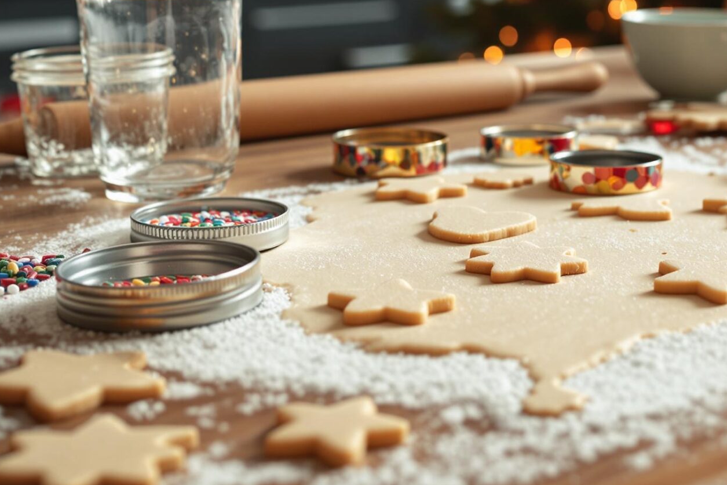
Of the two, the clear glass jar at x=162, y=84 and the wooden rolling pin at x=301, y=102, the one nearest the camera is the clear glass jar.
From the wooden rolling pin at x=301, y=102 to the star-shaped dough cutout at x=91, y=459 it is 19 inches.
The estimated distance from the point at x=156, y=265 to the clear glass jar at x=162, y=84 is 6 inches.
The range from the camera to the metal jar lid at x=159, y=300 is 27 inches.
The distance from the camera to the star-shaped dough cutout at x=91, y=459 is 23 inches.
Depth comparison of the point at x=265, y=108 and the point at x=156, y=265: the farther is the point at x=265, y=108.
From the camera's viewpoint, the farther of the point at x=76, y=172 and the point at x=149, y=312 is the point at x=76, y=172.
